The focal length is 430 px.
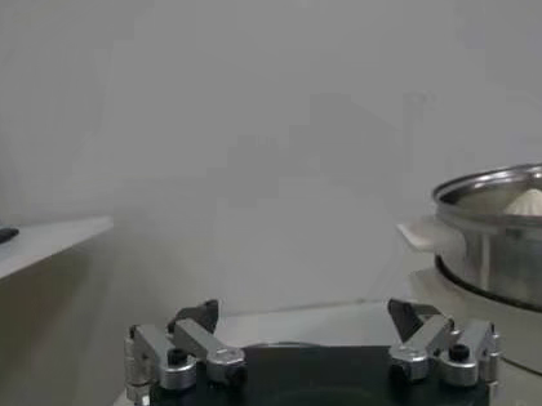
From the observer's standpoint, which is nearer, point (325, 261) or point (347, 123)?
point (347, 123)

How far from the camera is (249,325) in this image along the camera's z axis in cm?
70.9

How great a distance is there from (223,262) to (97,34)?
414mm

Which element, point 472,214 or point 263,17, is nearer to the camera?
point 472,214

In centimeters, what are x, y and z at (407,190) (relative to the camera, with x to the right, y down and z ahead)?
(21.3, -2.0, 65.8)

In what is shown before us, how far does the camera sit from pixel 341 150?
657 mm

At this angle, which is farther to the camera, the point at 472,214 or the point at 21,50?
the point at 21,50

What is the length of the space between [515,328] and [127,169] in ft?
1.945

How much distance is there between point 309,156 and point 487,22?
318 mm

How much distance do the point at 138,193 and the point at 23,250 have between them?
0.211m

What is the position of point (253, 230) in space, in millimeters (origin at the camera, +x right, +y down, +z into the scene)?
(-28, 45, 701)

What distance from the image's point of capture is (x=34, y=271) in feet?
2.482

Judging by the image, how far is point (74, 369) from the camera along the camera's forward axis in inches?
31.37

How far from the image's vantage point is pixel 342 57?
0.630m

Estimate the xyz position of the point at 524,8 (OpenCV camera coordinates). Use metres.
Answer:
(0.358, -0.274, 0.585)

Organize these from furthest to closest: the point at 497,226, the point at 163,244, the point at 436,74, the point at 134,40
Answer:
the point at 163,244
the point at 134,40
the point at 436,74
the point at 497,226

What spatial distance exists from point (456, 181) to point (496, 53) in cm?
25.0

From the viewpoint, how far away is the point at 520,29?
590 mm

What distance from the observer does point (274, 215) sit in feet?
2.270

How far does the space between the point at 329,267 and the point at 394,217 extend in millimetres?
133

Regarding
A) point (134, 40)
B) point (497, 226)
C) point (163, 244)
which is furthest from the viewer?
point (163, 244)

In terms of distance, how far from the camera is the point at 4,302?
2.554 ft

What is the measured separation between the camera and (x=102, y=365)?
789 millimetres
